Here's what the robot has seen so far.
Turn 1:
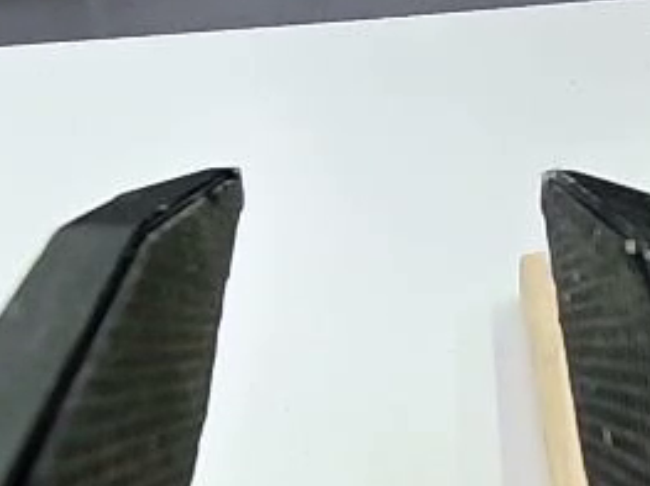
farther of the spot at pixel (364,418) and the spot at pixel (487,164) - The spot at pixel (487,164)
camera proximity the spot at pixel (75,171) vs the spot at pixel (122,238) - The spot at pixel (122,238)
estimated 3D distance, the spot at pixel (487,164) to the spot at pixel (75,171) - 216 millimetres
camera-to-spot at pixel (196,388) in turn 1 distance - 81 millimetres
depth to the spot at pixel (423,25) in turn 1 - 506 millimetres
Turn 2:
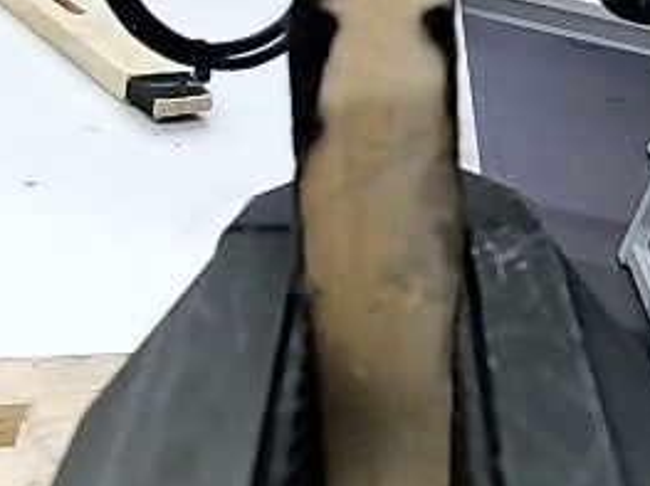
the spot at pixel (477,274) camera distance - 68 millimetres
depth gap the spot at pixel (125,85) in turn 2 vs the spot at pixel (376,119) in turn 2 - 346 millimetres
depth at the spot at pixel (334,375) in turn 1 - 251 millimetres
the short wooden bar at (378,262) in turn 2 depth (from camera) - 67 millimetres
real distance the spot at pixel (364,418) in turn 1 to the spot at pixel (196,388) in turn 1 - 160 millimetres
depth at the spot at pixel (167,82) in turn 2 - 408 millimetres
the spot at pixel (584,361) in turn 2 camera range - 61 millimetres
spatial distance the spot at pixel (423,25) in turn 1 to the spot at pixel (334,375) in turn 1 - 327 millimetres
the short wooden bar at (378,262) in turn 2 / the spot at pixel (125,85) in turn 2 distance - 375 millimetres
